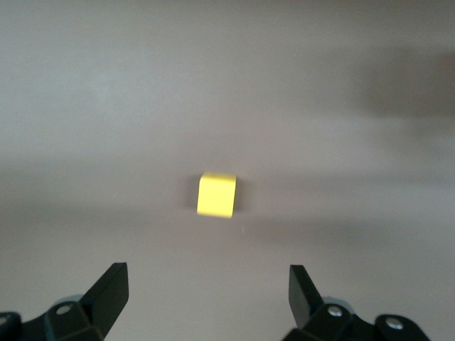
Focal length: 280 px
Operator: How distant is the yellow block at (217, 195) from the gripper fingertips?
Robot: My estimate: 22.0 centimeters.
